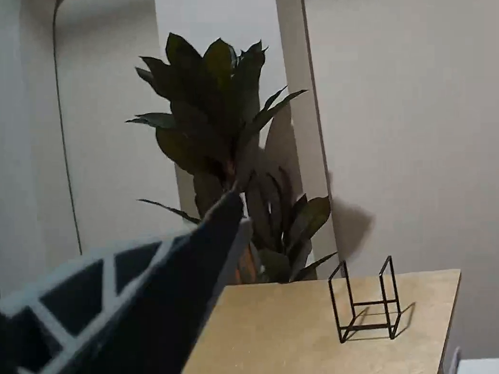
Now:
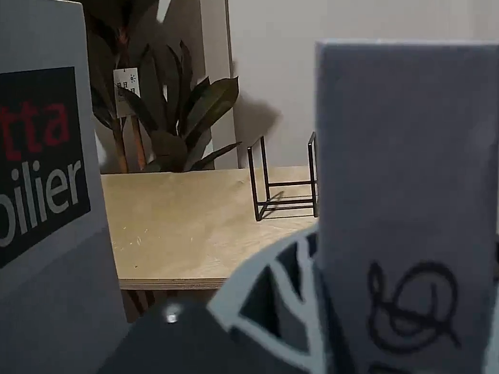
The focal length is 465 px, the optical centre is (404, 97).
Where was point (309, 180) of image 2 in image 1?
[388, 299]
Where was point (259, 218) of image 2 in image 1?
[342, 341]
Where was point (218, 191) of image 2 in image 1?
[310, 309]
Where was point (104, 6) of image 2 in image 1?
[212, 146]
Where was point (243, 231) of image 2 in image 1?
[327, 356]
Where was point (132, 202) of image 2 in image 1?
[241, 320]
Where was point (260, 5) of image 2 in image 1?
[348, 120]
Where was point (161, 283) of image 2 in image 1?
out of view
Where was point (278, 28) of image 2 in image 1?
[365, 140]
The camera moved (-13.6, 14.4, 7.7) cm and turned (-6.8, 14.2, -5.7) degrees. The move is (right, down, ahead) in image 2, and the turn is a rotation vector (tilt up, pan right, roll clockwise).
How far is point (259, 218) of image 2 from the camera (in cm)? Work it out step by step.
Same point in image 1: (342, 341)
Lens distortion: too large to triangulate
Depth ≈ 85.8 cm
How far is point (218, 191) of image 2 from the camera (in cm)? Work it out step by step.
Same point in image 1: (310, 309)
Lens distortion: too large to triangulate
Depth ≈ 104.0 cm
